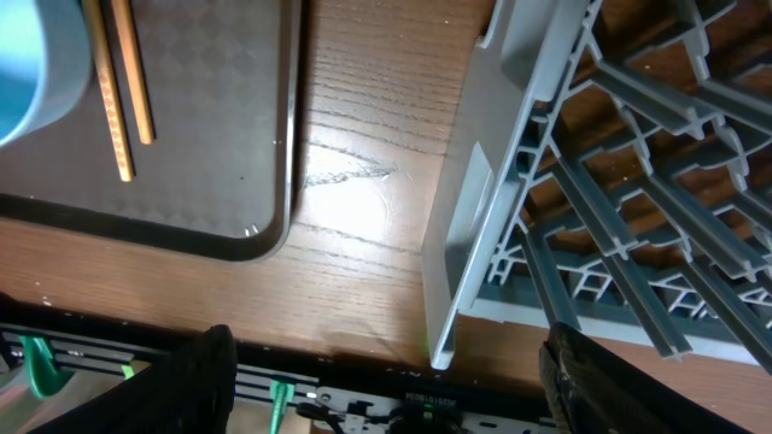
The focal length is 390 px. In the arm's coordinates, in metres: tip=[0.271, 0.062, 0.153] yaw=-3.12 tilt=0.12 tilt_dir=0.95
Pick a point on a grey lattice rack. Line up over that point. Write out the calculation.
Grey lattice rack: pixel (684, 308)
Going straight down, the gripper lands at: (403, 135)
Error right in the picture ≈ 0.200 m
Error up in the picture ≈ -0.114 m
Picture right, in the arm's axes = (cos(yaw), sin(yaw)) = (cos(-3.12), sin(-3.12)) = (-1.000, -0.022)
Picture up, in the arm's axes = (-sin(yaw), cos(yaw)) = (0.022, -1.000)
Move = error right × picture right + error up × picture up = 0.200 × (-1.000, -0.022) + (-0.114) × (0.022, -1.000) = (-0.203, 0.110) m
Goal = tip + move = (0.271, 0.062) + (-0.203, 0.110) = (0.068, 0.172) m
Length of the move = √((-0.203)² + 0.110²) = 0.231 m
Already lined up (within 0.02 m)? 0.231 ≥ 0.02, so no
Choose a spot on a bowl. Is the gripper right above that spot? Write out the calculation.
Bowl: pixel (44, 34)
Going straight down, the gripper lands at: (403, 135)
Error right in the picture ≈ -0.172 m
Error up in the picture ≈ 0.061 m
Picture right, in the arm's axes = (cos(yaw), sin(yaw)) = (cos(-3.12), sin(-3.12)) = (-1.000, -0.022)
Picture up, in the arm's axes = (-sin(yaw), cos(yaw)) = (0.022, -1.000)
Move = error right × picture right + error up × picture up = -0.172 × (-1.000, -0.022) + 0.061 × (0.022, -1.000) = (0.173, -0.057) m
Goal = tip + move = (0.271, 0.062) + (0.173, -0.057) = (0.444, 0.005) m
Length of the move = √(0.173² + (-0.057)²) = 0.182 m
Lined up (within 0.02 m)? 0.182 ≥ 0.02, so no
